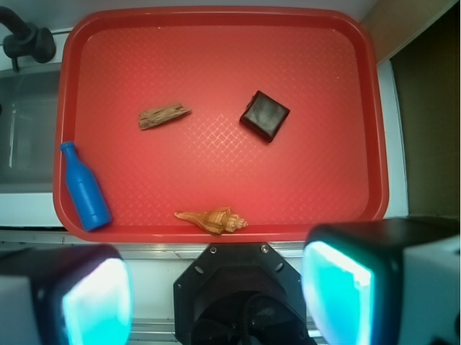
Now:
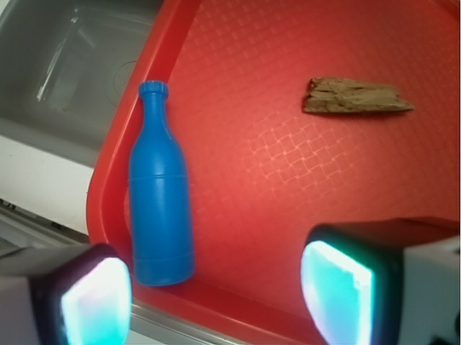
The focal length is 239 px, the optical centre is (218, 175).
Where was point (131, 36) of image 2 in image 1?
[49, 113]
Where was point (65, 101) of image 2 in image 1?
[26, 162]
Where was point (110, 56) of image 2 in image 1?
[41, 128]
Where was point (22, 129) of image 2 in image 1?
[8, 185]
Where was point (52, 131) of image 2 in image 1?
[25, 180]
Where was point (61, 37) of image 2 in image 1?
[10, 126]
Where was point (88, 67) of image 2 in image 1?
[32, 139]
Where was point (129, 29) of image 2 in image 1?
[46, 110]
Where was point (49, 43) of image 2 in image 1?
[4, 132]
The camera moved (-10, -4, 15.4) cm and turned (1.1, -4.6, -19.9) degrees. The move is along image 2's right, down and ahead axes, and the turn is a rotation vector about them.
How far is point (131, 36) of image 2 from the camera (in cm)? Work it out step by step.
In image 1: (49, 113)
Lens distortion: too large to triangulate
Depth ≈ 18.9 cm
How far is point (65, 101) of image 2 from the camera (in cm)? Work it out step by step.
In image 1: (26, 162)
Lens distortion: too large to triangulate
Depth ≈ 18.6 cm
